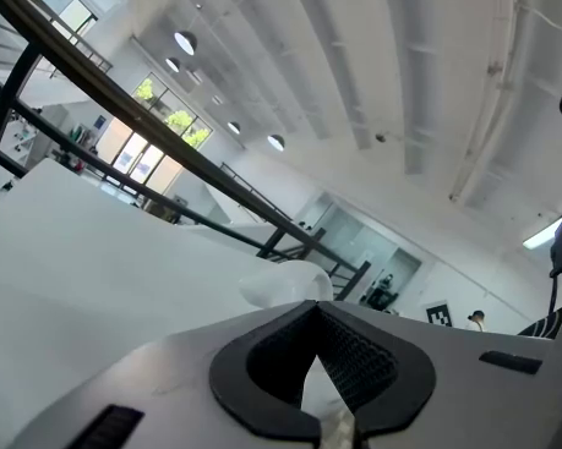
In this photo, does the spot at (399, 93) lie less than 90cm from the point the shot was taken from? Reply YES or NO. NO
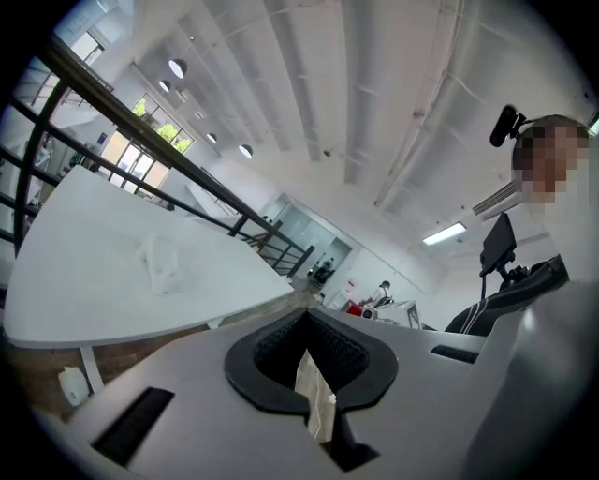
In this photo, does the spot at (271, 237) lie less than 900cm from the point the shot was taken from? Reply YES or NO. YES
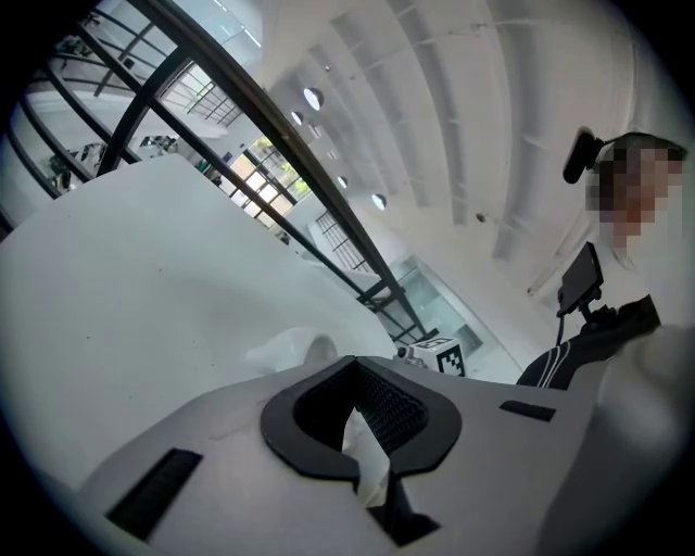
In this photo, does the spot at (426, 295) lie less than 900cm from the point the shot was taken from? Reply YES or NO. YES
